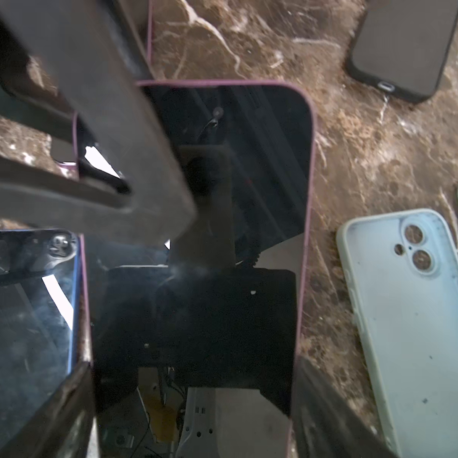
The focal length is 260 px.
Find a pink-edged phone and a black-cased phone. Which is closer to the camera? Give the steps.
Pink-edged phone: pixel (263, 158), depth ≈ 7.5 cm
Black-cased phone: pixel (405, 44), depth ≈ 21.6 cm
Depths: 7.5 < 21.6
Closer to the camera: pink-edged phone
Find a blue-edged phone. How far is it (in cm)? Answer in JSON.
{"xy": [16, 317], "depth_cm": 15.9}
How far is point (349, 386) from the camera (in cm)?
16.5
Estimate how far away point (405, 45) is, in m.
0.22
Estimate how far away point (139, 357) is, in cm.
8.5
